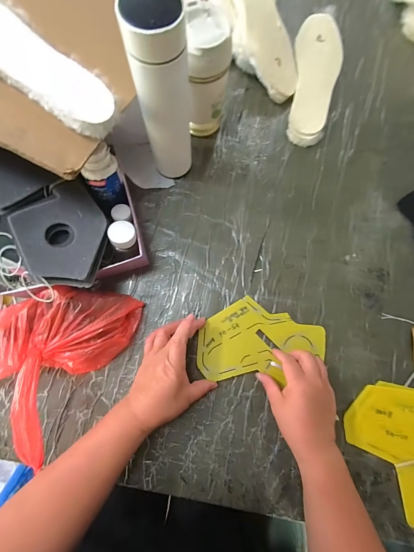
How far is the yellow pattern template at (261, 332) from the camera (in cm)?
39.5
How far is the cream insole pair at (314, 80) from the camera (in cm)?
46.7
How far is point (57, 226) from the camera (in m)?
0.319
